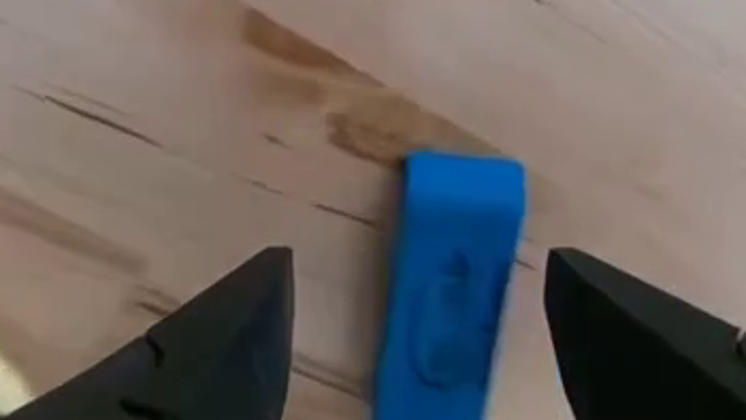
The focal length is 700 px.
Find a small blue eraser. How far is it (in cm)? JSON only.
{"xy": [448, 295], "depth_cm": 11.5}
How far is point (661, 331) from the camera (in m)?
0.077
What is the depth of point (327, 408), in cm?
12.3
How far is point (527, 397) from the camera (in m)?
0.127
